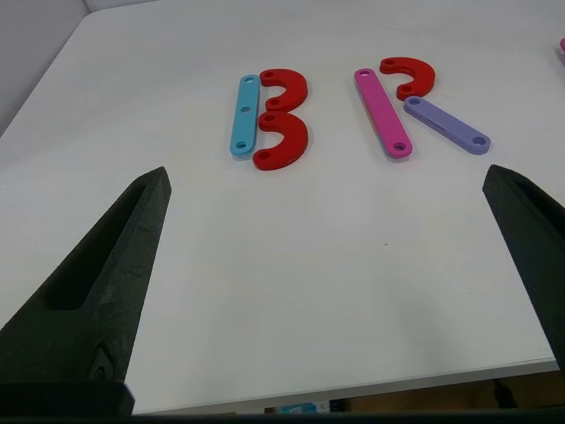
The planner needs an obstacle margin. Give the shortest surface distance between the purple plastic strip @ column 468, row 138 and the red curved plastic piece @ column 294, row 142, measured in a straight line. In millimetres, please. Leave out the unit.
87
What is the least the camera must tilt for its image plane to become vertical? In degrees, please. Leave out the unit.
49
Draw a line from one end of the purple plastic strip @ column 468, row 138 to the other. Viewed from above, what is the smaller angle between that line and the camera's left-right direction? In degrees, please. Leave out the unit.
58
